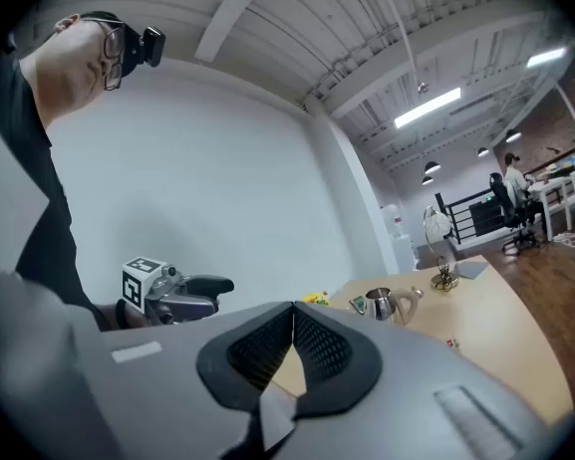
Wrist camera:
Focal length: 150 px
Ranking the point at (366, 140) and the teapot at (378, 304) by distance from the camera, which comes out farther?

The point at (366, 140)

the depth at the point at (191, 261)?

55.8 cm

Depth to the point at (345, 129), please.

248.3 cm

